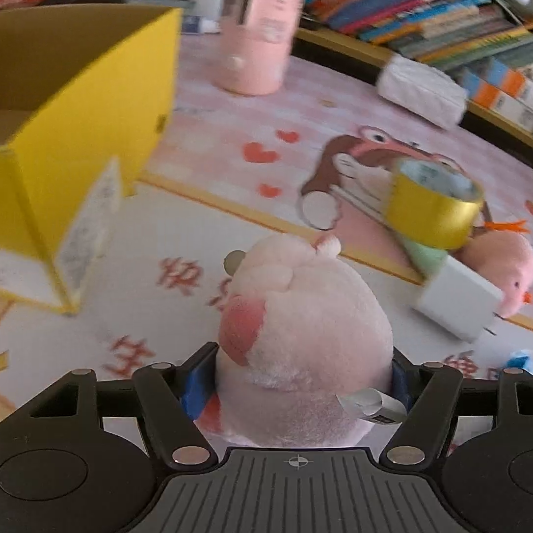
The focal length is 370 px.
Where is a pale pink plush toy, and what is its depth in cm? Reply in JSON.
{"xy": [304, 314], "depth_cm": 10.8}
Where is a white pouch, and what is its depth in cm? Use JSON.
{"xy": [421, 91], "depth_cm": 43.6}
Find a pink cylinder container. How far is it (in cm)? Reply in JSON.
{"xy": [262, 24], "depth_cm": 32.4}
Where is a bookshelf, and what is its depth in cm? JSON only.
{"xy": [446, 19], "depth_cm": 47.4}
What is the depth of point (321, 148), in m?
0.35
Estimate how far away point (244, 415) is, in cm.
11.2
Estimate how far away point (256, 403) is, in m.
0.11
